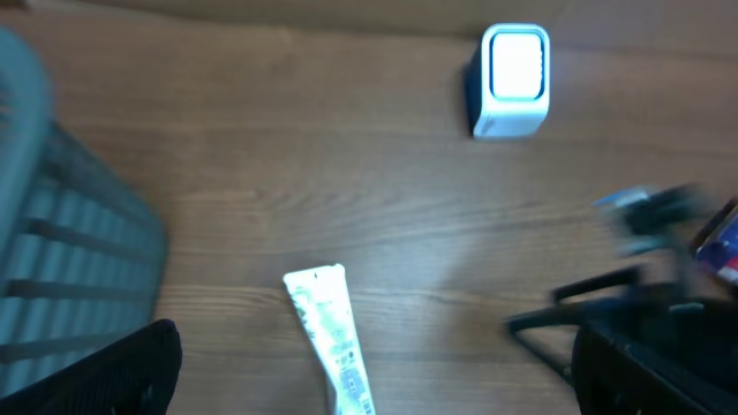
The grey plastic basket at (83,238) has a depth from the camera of 26.9 cm.
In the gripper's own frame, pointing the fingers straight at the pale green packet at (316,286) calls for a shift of 6.2 cm to the left and 19.6 cm down.
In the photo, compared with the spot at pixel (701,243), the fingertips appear lower.
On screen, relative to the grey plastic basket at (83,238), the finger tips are lower.
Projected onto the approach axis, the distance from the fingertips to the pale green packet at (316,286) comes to 27.5 cm.
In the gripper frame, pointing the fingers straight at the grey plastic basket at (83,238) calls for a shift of 20.9 cm to the left and 6.5 cm down.
